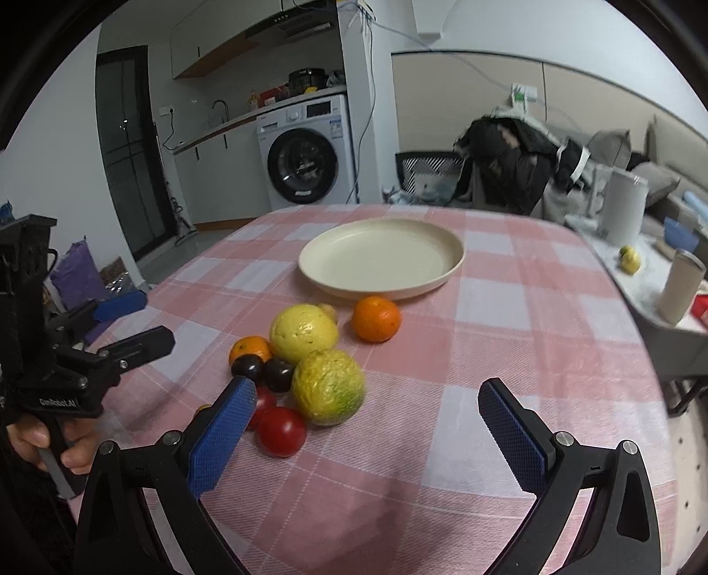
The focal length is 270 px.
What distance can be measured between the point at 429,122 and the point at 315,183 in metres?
1.22

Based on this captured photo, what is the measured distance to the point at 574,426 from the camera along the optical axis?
0.13 meters

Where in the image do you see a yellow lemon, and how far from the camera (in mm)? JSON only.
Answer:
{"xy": [303, 334], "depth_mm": 181}

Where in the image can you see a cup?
[679,286]

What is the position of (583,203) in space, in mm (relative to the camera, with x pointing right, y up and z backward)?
(939, 439, -822)

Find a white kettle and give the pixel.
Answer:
[623,210]

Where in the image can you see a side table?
[651,283]

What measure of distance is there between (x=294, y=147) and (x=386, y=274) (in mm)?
1715

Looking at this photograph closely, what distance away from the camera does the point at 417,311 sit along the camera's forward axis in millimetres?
248

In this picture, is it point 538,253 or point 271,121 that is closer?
point 538,253

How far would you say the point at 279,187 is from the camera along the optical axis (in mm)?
1660

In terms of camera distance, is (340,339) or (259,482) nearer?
(259,482)

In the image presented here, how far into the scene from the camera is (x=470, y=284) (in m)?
0.28

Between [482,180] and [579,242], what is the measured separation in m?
0.85

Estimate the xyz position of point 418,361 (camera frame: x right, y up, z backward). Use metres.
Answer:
(0.040, -0.043, -0.200)

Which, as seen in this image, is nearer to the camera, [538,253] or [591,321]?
[591,321]

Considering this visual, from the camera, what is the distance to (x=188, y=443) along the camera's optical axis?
0.06 m

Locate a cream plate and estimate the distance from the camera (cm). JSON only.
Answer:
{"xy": [382, 256], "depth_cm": 33.4}

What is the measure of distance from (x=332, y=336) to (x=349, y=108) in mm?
1711

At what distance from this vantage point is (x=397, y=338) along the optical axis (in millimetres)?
222

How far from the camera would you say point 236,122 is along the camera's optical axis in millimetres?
1622

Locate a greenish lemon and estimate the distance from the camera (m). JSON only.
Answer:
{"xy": [328, 386], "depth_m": 0.145}

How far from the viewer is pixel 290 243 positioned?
0.42 meters
